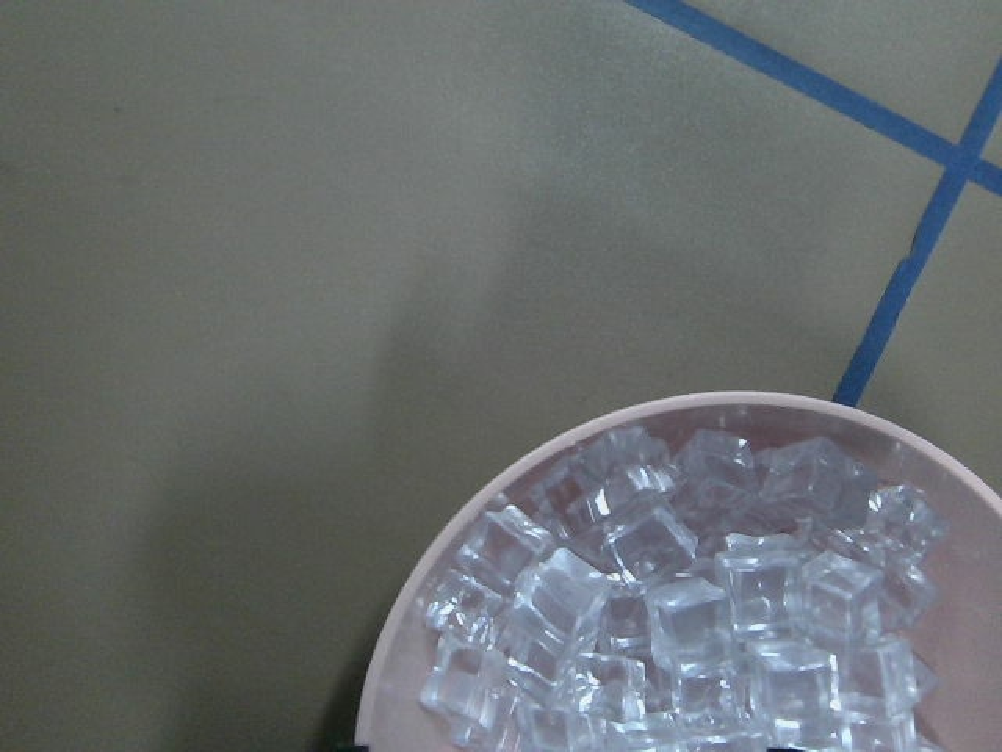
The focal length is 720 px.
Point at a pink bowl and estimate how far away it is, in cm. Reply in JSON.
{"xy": [958, 638], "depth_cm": 23.5}
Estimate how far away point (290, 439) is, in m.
0.284
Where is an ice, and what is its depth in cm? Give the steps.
Location: (839, 586)
Opposite edges: (841, 556), (841, 643)
Apparent span = 643 - 556 = 87 px
True span ~ 2.6 cm
Depth = focal length * true span / apparent span = 720 * 2.6 / 87 = 21.5 cm
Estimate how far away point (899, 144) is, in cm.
28.9
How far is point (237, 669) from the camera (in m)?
0.285
